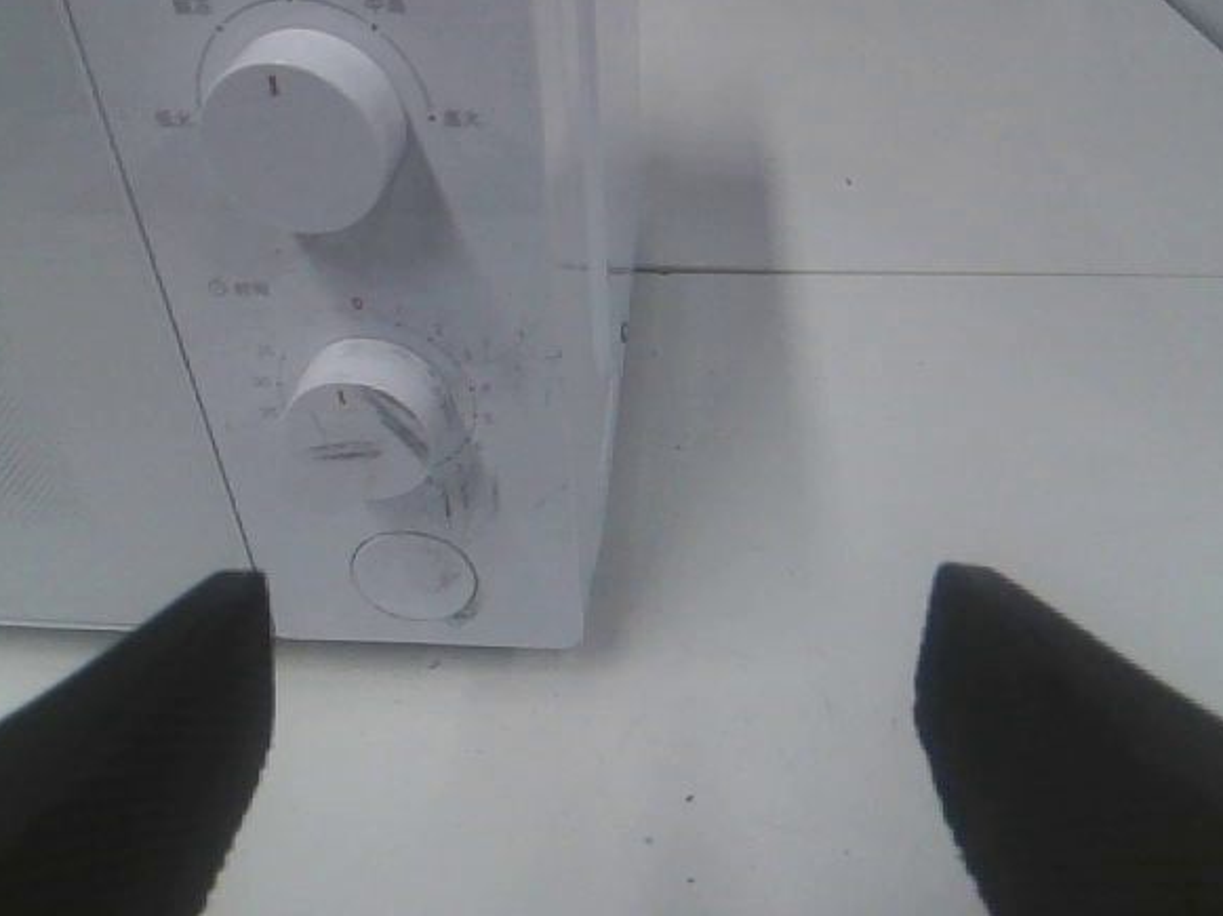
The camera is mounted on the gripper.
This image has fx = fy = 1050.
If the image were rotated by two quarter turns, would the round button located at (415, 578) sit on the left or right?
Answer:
right
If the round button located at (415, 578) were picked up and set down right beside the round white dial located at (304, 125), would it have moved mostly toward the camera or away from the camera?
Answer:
toward the camera
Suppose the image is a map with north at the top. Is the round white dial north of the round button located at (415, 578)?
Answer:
yes
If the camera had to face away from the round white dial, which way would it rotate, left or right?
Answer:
right
